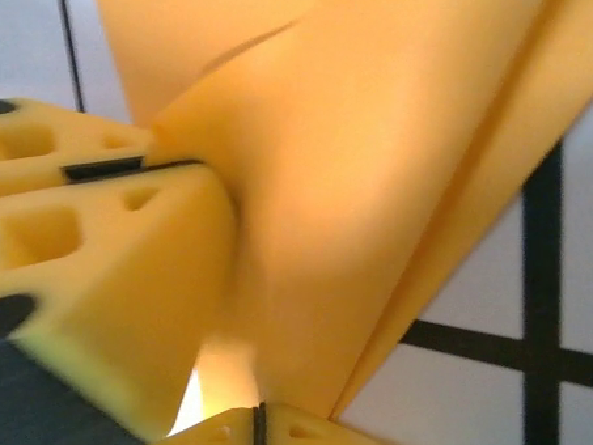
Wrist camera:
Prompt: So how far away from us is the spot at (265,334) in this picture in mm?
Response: 88 millimeters

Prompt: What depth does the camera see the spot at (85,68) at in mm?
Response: 114 millimeters

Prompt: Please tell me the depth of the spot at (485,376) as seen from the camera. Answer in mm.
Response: 64 millimeters

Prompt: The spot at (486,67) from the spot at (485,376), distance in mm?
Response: 36 millimeters

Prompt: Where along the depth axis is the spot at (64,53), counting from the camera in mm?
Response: 119 millimeters

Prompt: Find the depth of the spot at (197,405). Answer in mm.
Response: 109 millimeters

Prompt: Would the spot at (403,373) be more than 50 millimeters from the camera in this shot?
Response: Yes

